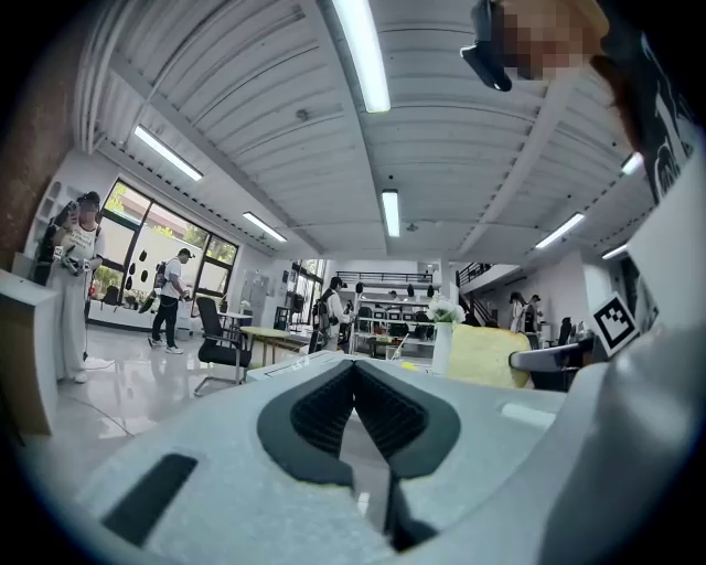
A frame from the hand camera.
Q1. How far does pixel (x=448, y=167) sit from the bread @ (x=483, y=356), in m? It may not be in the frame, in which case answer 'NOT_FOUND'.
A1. 2.43 meters

